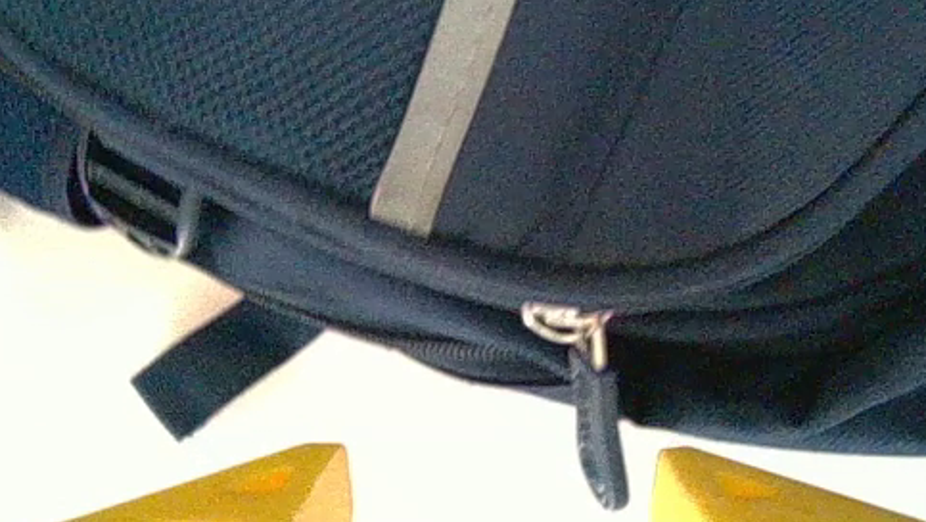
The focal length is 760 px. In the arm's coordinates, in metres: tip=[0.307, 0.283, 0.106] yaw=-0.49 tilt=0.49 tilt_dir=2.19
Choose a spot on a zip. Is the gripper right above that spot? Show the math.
Zip: at (595, 350)
Where the gripper would land: (575, 388)
Error right in the picture ≈ 0.003 m
Error up in the picture ≈ 0.006 m
Picture right, in the arm's axes = (cos(yaw), sin(yaw)) = (cos(-0.49), sin(-0.49)) = (0.882, -0.471)
Picture up, in the arm's axes = (-sin(yaw), cos(yaw)) = (0.471, 0.882)
Move = error right × picture right + error up × picture up = 0.003 × (0.882, -0.471) + 0.006 × (0.471, 0.882) = (0.005, 0.004) m
Goal = tip + move = (0.307, 0.283) + (0.005, 0.004) = (0.312, 0.287) m
Distance to move = √(0.005² + 0.004²) = 0.006 m
Lined up (within 0.02 m)? 0.006 < 0.02, so yes
